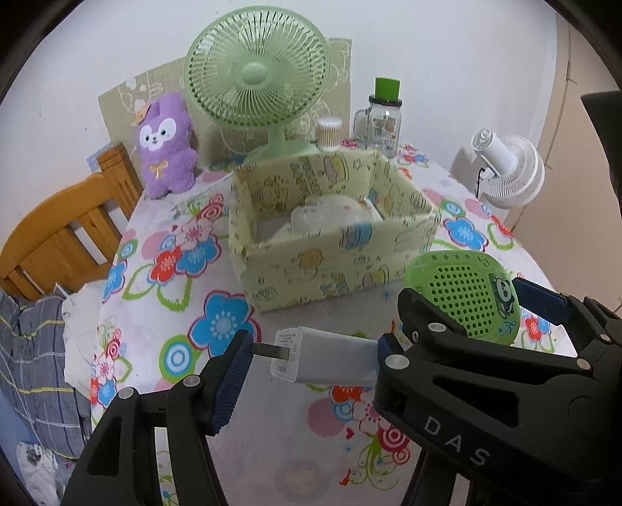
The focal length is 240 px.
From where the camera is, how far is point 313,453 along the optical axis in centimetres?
16.6

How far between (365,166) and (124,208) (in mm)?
581

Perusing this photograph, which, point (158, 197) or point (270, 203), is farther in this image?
point (158, 197)

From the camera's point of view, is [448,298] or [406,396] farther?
[448,298]

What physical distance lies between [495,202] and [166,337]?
3.094 feet

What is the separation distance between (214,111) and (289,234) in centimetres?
23.8

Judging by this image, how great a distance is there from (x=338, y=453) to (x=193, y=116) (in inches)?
24.92

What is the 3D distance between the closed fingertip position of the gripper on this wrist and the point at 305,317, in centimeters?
12.2

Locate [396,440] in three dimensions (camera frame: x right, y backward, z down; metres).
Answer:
(0.075, -0.168, 0.152)

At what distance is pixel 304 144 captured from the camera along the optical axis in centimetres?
48.8

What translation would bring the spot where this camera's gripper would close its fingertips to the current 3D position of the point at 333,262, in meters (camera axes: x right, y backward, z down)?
(0.018, -0.076, -0.043)

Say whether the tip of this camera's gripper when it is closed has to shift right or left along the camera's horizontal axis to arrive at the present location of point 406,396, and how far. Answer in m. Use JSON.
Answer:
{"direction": "right", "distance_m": 0.028}

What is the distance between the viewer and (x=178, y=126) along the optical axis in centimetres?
35.5

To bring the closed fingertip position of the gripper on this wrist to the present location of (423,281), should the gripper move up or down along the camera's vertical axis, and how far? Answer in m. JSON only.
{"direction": "up", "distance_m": 0.029}

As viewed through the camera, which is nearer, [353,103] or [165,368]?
[165,368]

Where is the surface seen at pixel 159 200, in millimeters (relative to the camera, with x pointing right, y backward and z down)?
(-339, -427, -157)

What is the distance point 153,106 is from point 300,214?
44.4 centimetres

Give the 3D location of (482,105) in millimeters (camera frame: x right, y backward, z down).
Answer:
(607, -534, -600)

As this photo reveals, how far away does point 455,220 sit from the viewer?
0.348 m

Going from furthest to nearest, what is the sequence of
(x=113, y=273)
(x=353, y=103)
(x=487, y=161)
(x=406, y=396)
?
(x=487, y=161), (x=353, y=103), (x=113, y=273), (x=406, y=396)

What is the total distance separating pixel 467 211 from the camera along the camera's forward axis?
365mm

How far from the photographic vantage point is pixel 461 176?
787mm

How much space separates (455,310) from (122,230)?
2.559 ft

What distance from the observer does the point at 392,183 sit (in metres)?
0.269

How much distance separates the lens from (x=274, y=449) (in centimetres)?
16.8

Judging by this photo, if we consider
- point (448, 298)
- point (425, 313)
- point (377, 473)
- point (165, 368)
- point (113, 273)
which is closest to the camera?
point (425, 313)

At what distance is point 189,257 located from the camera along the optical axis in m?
0.314
